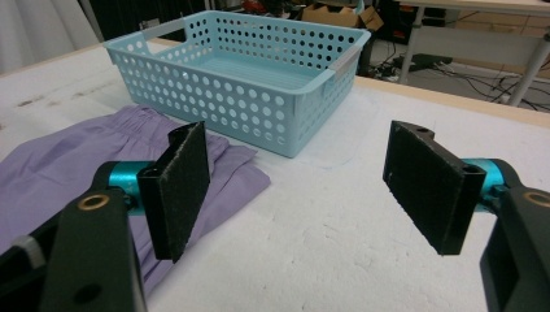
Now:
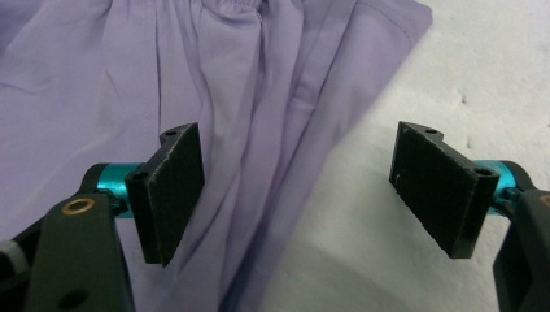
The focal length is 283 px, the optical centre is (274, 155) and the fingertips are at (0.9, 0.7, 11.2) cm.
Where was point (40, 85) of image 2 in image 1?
[68, 181]
